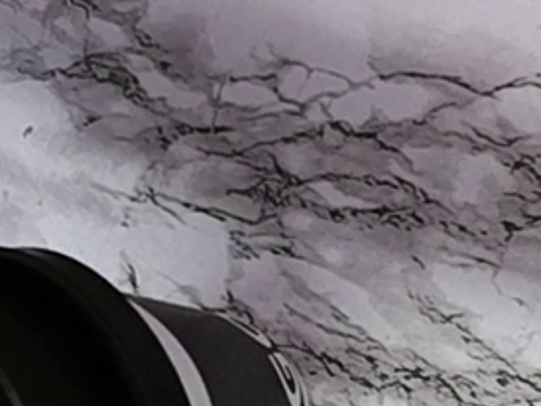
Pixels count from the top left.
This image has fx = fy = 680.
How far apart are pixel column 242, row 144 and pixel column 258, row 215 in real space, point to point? About 2.5 cm
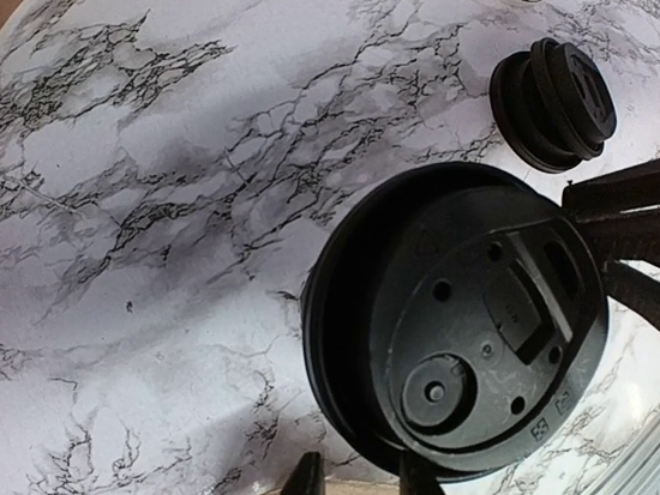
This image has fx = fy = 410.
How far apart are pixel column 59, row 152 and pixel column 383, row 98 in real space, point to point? About 17.9 cm
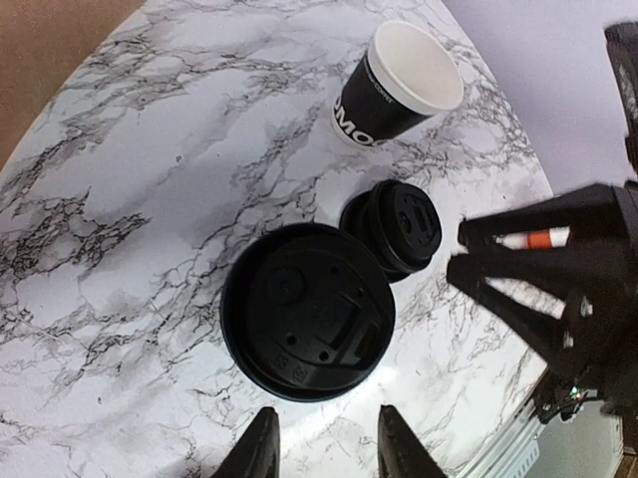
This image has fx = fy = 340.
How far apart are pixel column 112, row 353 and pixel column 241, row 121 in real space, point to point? About 21.9 cm
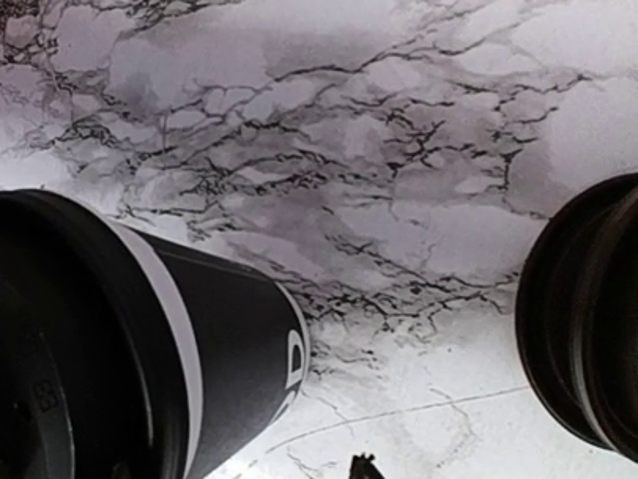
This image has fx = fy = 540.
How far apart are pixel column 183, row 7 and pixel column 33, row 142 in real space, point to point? About 11.5 cm
